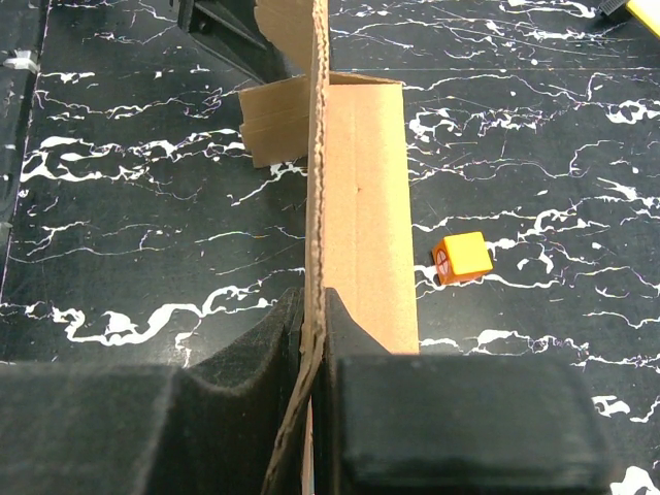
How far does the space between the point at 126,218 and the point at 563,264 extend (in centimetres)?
33.6

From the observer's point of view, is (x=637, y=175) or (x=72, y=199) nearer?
(x=72, y=199)

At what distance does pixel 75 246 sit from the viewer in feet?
0.944

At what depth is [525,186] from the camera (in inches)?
13.29

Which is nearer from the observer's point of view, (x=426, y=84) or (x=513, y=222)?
(x=513, y=222)

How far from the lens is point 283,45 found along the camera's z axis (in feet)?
0.809

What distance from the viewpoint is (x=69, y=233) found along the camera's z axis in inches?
11.45

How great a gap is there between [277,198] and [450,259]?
0.136 metres

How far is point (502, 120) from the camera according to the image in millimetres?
359

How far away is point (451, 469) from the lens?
0.117ft

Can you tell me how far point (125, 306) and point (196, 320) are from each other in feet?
0.163

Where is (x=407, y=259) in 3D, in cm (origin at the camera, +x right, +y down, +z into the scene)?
(4.1, 0.4, 21.5)

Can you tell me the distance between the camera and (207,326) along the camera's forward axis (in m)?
0.277

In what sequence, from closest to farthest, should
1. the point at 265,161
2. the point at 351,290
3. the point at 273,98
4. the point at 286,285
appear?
the point at 351,290 → the point at 273,98 → the point at 286,285 → the point at 265,161

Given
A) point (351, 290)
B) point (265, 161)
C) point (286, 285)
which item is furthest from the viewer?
point (265, 161)

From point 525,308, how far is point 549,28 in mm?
296

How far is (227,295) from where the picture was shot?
11.24 inches

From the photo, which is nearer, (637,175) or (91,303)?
(91,303)

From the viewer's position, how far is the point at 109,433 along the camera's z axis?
0.035m

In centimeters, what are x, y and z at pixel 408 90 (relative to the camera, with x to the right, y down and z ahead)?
(7.0, -14.4, 36.1)

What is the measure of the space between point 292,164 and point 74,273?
0.177 m

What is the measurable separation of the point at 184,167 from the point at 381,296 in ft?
0.646

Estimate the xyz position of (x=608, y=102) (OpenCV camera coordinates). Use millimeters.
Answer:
(262, -140, 378)
